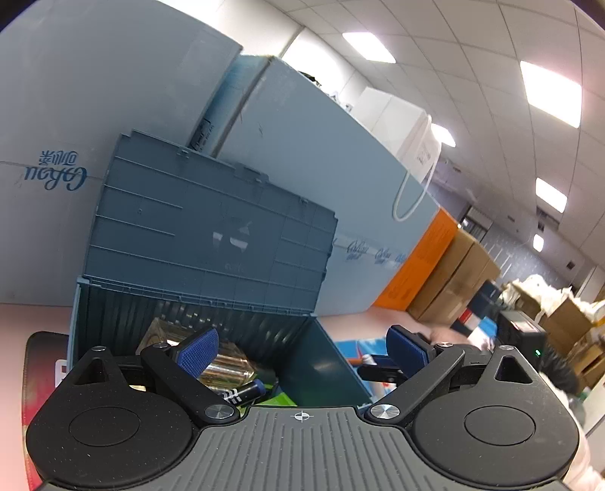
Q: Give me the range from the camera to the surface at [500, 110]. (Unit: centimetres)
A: The surface at [500, 110] sits about 220cm away.
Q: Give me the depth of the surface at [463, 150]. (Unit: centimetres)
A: That's 418cm.
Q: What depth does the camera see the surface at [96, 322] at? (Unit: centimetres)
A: 15cm from the camera.
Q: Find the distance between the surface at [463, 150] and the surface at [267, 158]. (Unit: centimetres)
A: They're about 525cm apart.
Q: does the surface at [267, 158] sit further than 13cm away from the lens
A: Yes.
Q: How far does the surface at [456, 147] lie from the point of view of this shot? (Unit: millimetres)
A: It's 4281mm away.
